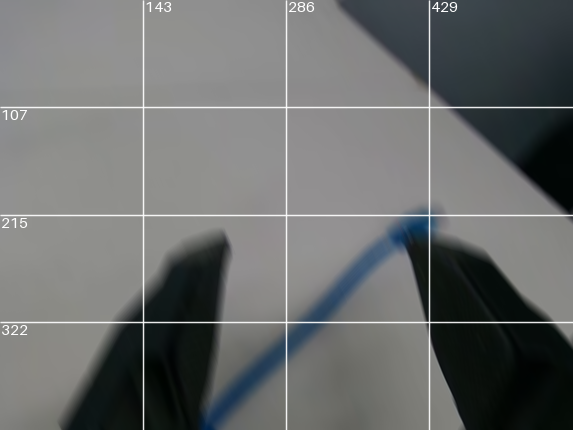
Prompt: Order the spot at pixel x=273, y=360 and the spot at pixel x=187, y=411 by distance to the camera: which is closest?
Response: The spot at pixel x=187, y=411

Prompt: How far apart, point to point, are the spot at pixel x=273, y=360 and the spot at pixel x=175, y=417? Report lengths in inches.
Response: 3.4 in

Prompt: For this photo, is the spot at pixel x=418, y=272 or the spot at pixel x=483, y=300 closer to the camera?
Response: The spot at pixel x=483, y=300

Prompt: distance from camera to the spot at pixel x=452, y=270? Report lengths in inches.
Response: 3.0 in

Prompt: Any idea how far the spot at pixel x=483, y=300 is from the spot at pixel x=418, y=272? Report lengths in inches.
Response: 1.2 in

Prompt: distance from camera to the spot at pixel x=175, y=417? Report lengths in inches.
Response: 2.6 in

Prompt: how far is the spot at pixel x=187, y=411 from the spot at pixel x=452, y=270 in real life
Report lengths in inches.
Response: 2.4 in

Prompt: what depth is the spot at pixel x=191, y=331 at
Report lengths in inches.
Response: 2.7 in

